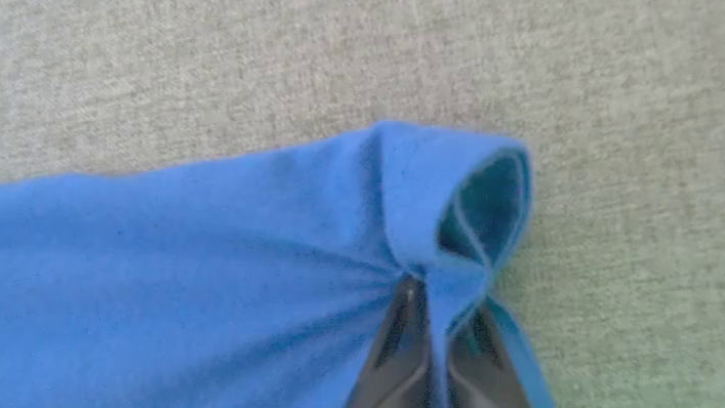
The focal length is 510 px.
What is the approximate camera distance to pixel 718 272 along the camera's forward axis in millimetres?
85

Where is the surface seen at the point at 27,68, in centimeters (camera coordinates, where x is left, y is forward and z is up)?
(7.9, 13.3, 3.2)

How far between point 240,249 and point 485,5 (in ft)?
0.233

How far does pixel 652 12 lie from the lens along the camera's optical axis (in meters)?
0.096

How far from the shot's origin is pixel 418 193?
0.274ft

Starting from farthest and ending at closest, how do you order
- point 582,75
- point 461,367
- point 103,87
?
point 103,87 → point 582,75 → point 461,367

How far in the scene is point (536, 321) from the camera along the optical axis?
3.66 inches

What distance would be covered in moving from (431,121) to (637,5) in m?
0.048

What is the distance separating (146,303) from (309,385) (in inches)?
1.46

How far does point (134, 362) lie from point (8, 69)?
81 millimetres

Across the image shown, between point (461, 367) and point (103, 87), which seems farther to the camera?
point (103, 87)

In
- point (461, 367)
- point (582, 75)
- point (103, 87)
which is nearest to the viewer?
point (461, 367)

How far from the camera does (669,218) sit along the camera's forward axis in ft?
0.292

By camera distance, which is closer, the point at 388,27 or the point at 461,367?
the point at 461,367

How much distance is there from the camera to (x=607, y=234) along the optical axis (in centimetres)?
9.1

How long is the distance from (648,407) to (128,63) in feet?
0.437

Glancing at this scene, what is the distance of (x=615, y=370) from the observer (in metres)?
0.088

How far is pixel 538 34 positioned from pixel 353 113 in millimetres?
42

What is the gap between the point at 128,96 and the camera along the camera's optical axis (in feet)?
0.406

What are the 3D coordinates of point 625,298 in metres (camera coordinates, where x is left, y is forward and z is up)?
(-0.050, 0.089, -0.018)

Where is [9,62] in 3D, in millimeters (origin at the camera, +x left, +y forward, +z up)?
(85, 135, 34)

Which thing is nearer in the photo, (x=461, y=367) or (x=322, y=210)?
(x=461, y=367)

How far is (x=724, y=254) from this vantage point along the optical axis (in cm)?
8.5
